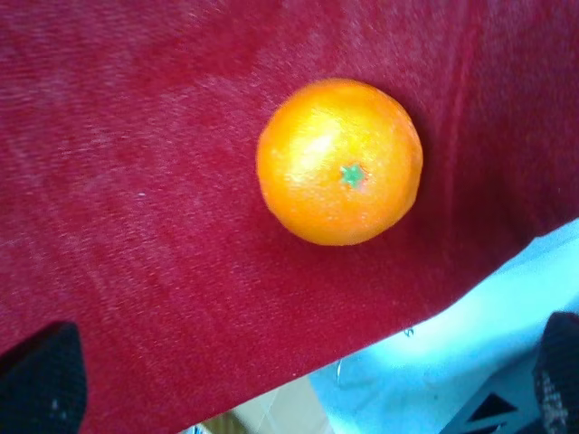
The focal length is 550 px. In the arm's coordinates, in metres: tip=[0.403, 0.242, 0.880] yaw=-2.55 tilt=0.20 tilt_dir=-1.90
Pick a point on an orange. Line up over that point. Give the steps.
Orange: pixel (340, 149)
Where the gripper would land: (247, 194)
Gap right in the picture ≈ 0.032 m
Gap up in the picture ≈ 0.030 m
Picture right, in the arm's axes = (cos(yaw), sin(yaw)) = (cos(-2.55), sin(-2.55)) = (-0.830, -0.558)
Picture up, in the arm's axes = (-sin(yaw), cos(yaw)) = (0.558, -0.830)
Move = gap right × picture right + gap up × picture up = 0.032 × (-0.830, -0.558) + 0.030 × (0.558, -0.830) = (-0.010, -0.043) m
Goal = tip + move = (0.403, 0.242) + (-0.010, -0.043) = (0.393, 0.199) m
Length of the move = √((-0.010)² + (-0.043)²) = 0.044 m
Lined up to begin with (within 0.02 m)? 0.044 ≥ 0.02, so no
